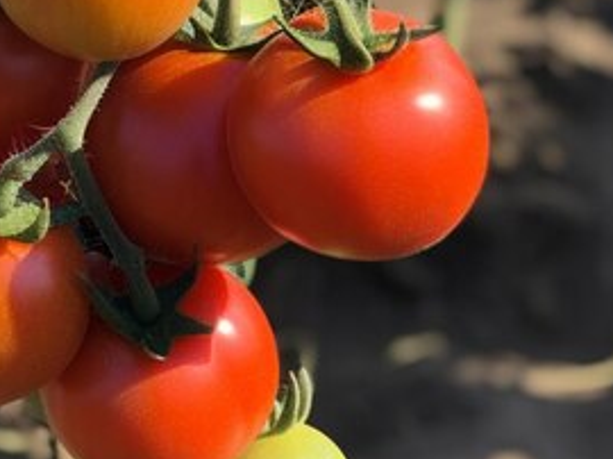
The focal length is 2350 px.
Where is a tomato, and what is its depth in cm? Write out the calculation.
Location: (359, 146)
Edge pixels: (228, 135), (486, 155)
Size in pixels = sqrt((486 - 228)**2 + (155 - 135)**2) = 259 px
Physical size ~ 6.2 cm
Depth = focal length * physical size / size in pixels = 2350 * 6.2 / 259 = 56.3 cm
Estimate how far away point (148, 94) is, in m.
0.59
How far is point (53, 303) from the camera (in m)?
0.58
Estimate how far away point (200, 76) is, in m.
0.59
